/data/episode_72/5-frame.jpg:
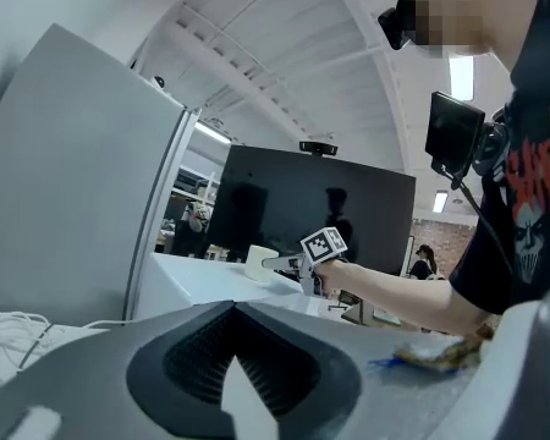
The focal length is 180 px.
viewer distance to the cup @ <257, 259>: 52 centimetres.
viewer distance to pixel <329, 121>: 253 centimetres.
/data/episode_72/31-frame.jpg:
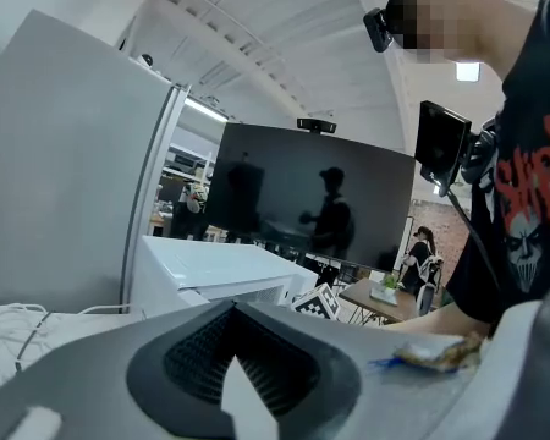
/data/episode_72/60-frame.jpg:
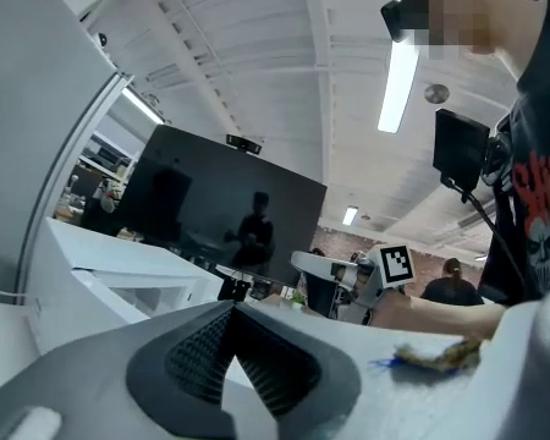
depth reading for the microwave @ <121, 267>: 28 centimetres.
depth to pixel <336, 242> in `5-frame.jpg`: 43 centimetres.
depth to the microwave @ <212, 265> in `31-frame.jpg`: 40 centimetres.
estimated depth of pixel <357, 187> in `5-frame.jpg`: 106 centimetres.
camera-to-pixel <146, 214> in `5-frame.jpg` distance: 49 centimetres.
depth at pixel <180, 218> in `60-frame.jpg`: 98 centimetres.
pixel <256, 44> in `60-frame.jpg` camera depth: 141 centimetres.
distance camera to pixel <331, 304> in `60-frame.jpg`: 28 centimetres.
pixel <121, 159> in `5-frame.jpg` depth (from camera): 40 centimetres.
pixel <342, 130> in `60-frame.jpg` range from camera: 229 centimetres.
